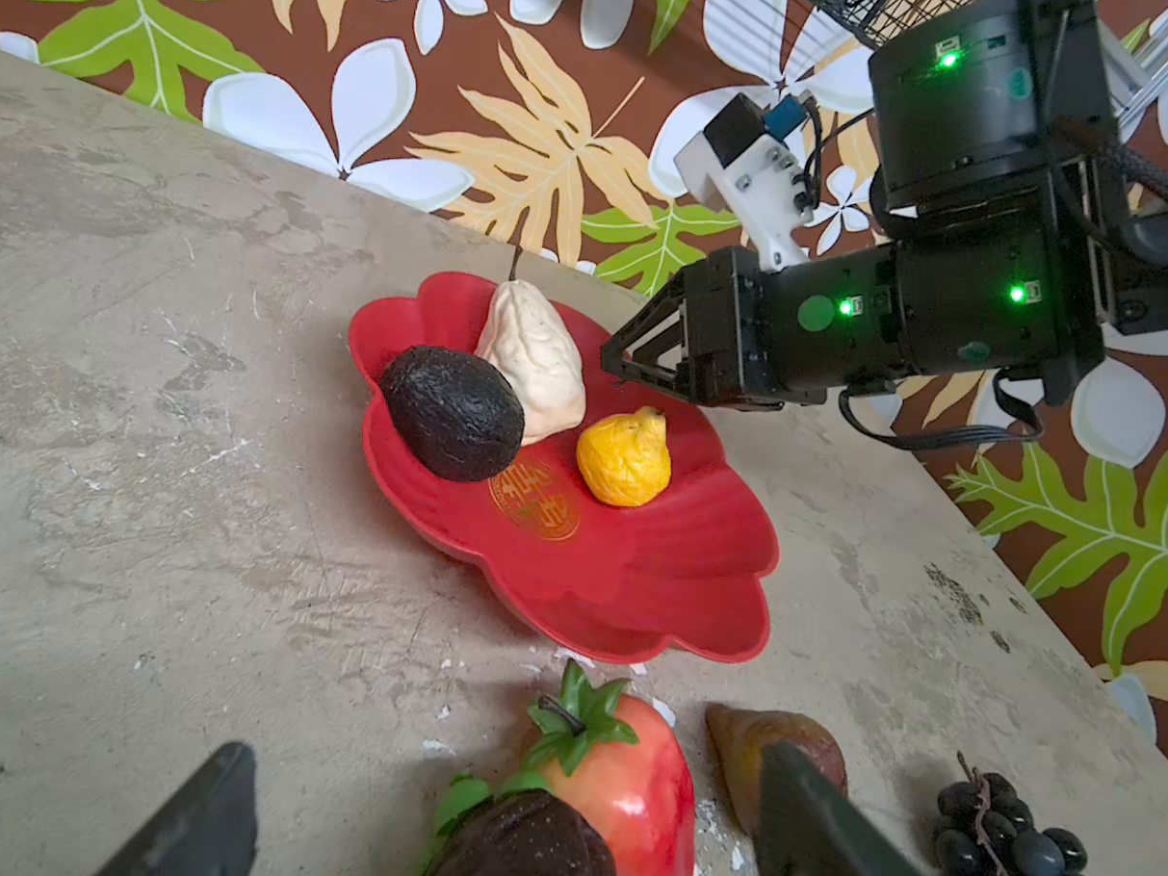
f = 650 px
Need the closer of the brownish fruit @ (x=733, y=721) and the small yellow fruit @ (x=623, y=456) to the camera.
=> The brownish fruit, by the look of it.
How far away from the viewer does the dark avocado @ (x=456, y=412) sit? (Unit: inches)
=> About 12 in.
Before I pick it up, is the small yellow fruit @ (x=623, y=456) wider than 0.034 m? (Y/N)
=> Y
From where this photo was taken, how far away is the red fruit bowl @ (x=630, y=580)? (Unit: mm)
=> The red fruit bowl @ (x=630, y=580) sits about 360 mm away.
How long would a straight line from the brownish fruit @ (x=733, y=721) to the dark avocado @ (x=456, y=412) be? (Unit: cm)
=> The distance is about 19 cm.
